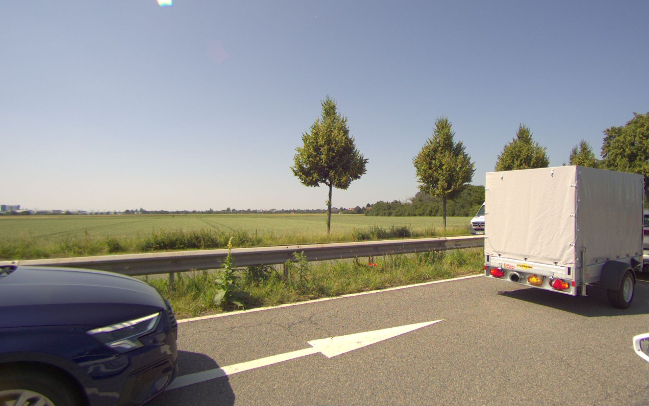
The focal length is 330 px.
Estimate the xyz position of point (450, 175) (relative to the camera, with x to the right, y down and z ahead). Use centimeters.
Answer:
(1046, -245, 2811)

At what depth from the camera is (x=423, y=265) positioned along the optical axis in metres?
7.24

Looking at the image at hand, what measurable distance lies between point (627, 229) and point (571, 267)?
1970 mm

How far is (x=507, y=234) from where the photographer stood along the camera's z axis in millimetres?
5436

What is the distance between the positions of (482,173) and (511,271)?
1665 millimetres

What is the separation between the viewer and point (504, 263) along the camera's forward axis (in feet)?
18.0

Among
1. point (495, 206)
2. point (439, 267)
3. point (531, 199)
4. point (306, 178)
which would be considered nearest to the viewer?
point (531, 199)

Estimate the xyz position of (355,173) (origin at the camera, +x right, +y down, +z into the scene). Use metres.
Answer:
(2.11, -2.30, 24.64)

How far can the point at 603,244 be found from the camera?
17.1 feet

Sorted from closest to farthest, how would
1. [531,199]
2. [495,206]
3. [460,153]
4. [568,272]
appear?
[568,272] < [531,199] < [495,206] < [460,153]

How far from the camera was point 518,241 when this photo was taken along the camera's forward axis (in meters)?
5.29

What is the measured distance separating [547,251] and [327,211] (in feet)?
63.7

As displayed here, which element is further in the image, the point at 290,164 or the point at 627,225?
the point at 290,164

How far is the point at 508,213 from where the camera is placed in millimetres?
5412

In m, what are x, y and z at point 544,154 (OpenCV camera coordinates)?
(23.24, -5.25, 35.58)

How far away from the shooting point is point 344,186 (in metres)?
22.5

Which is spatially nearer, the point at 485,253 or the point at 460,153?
the point at 485,253

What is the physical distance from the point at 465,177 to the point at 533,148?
10.2 meters

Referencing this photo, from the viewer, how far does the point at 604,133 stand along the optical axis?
56.7 metres

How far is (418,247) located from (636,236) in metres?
3.85

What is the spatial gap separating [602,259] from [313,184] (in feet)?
62.3

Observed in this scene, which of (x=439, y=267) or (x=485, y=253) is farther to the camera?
(x=439, y=267)

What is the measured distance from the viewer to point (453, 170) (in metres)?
27.6
